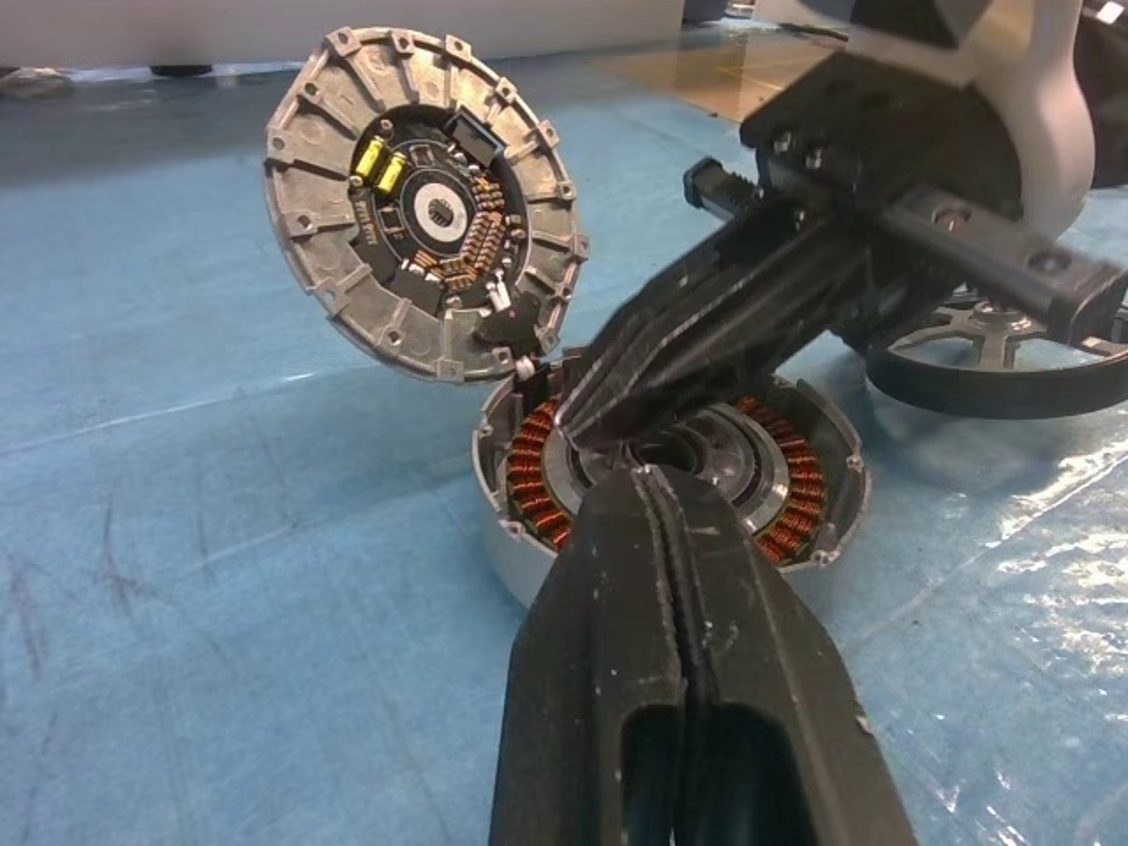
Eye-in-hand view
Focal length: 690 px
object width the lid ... 3.5 inches.
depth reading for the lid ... 6.9 inches.
